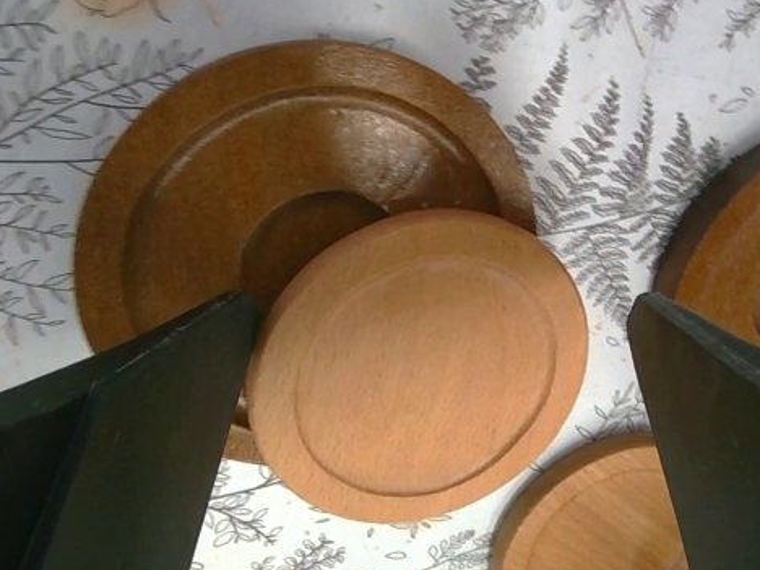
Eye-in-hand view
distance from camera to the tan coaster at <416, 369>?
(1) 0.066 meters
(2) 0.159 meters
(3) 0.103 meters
2
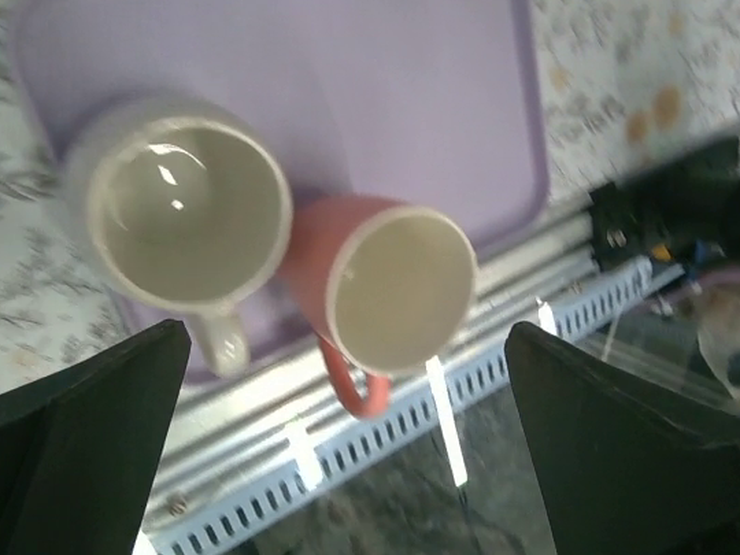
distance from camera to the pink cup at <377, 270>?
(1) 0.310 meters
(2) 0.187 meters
1
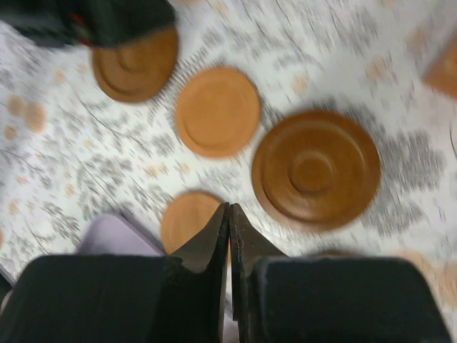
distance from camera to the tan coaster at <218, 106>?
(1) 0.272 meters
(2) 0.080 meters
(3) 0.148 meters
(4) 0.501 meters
1
